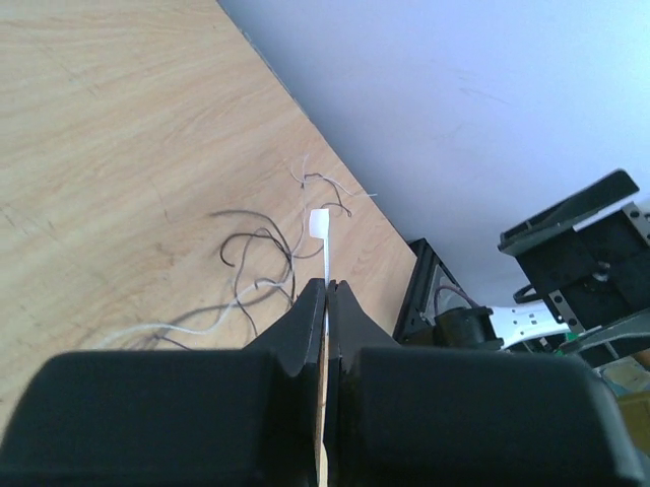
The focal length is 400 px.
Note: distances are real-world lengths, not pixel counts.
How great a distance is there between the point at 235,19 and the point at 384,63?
316 mm

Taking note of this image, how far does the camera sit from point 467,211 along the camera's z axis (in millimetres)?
839

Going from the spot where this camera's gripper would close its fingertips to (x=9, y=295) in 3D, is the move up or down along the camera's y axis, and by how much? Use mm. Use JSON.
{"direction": "down", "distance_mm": 24}

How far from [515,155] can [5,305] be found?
0.780m

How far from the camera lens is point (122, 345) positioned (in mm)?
363

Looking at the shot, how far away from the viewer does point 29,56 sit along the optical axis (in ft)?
1.368

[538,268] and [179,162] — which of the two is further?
[179,162]

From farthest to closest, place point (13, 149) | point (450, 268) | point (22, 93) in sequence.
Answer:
1. point (450, 268)
2. point (22, 93)
3. point (13, 149)

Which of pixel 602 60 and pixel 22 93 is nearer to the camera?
pixel 22 93

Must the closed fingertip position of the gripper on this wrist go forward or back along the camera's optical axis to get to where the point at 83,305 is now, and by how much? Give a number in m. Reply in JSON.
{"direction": "forward", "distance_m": 0.204}

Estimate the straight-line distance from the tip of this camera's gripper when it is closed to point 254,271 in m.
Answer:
0.375

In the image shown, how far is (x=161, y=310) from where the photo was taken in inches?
15.91

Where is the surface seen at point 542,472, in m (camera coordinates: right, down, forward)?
(0.016, 0.016, 0.028)

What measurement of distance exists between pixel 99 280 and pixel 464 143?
66.4 centimetres

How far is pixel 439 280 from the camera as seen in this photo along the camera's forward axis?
880mm

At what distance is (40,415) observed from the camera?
0.031m

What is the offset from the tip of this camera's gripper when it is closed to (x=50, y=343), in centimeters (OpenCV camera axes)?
(-22.0, 6.4, 17.4)

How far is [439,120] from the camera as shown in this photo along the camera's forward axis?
75.8 cm

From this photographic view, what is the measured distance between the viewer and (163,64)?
1.814ft

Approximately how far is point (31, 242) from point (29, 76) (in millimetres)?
190

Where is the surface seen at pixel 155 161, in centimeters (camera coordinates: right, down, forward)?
(-20.4, -9.9, 47.5)

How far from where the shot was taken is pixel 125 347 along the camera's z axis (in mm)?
364

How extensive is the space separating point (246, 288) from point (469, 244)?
571mm

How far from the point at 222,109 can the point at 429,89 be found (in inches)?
15.03

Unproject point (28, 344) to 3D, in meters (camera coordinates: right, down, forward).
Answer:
(-0.236, 0.080, 0.313)

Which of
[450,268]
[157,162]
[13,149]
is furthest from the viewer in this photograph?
[450,268]

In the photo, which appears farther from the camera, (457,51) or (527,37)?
(457,51)
